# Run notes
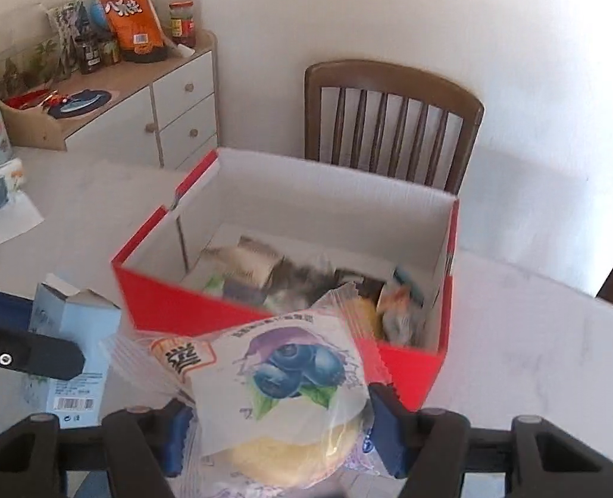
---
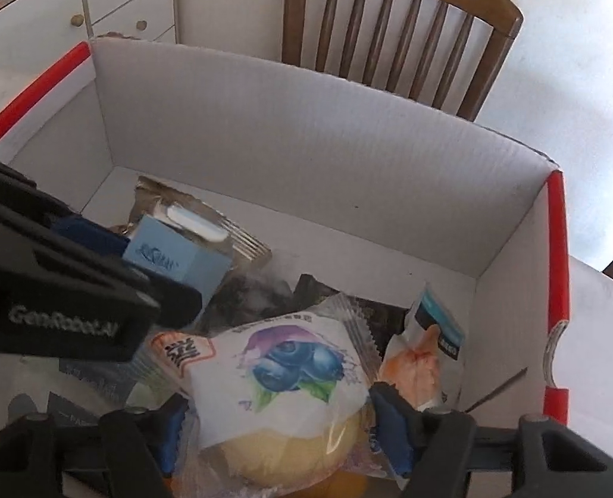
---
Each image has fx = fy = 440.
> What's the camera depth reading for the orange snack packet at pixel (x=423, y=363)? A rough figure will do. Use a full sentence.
The z-distance from the camera to the orange snack packet at pixel (x=423, y=363) is 21 cm.
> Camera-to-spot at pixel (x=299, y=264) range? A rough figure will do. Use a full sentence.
The camera is separated from the spot at pixel (x=299, y=264) by 27 cm.
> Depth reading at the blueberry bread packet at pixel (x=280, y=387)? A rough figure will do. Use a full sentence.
From the viewpoint of this photo, the blueberry bread packet at pixel (x=280, y=387) is 11 cm away.
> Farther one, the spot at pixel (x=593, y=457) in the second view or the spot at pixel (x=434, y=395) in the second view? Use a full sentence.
Seen from the camera, of the spot at pixel (x=593, y=457) in the second view and the spot at pixel (x=434, y=395) in the second view the further one is the spot at pixel (x=434, y=395) in the second view.
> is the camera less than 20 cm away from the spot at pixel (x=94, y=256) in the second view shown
Yes
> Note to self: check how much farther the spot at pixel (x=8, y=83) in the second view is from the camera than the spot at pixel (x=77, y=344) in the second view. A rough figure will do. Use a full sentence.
Taking the spot at pixel (x=77, y=344) in the second view as the reference, the spot at pixel (x=8, y=83) in the second view is farther away by 28 cm.
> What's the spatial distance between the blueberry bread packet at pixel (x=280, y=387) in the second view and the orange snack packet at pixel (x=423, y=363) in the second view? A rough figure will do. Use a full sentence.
The real-world distance between the blueberry bread packet at pixel (x=280, y=387) in the second view and the orange snack packet at pixel (x=423, y=363) in the second view is approximately 12 cm.
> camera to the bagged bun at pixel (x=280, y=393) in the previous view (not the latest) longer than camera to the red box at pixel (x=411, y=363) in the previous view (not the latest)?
No
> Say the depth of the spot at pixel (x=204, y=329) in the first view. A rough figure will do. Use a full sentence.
The spot at pixel (x=204, y=329) in the first view sits 36 cm from the camera.
